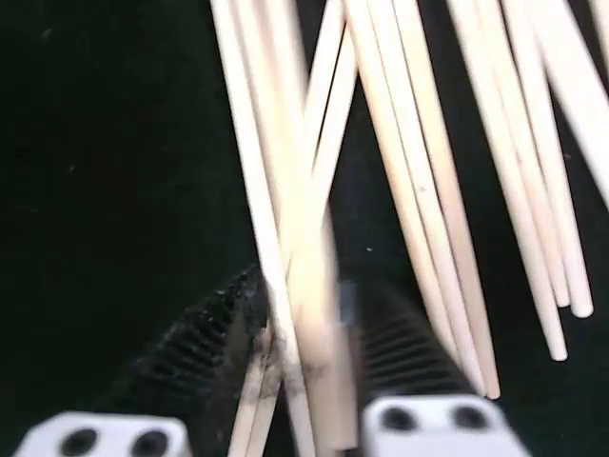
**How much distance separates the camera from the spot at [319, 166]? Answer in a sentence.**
The depth is 119 mm.

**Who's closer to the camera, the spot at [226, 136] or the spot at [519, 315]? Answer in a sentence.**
I'd say the spot at [226, 136].

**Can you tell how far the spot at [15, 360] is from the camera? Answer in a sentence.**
It's roughly 126 mm from the lens.

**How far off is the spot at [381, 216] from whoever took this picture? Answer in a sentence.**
It's roughly 125 mm from the lens.

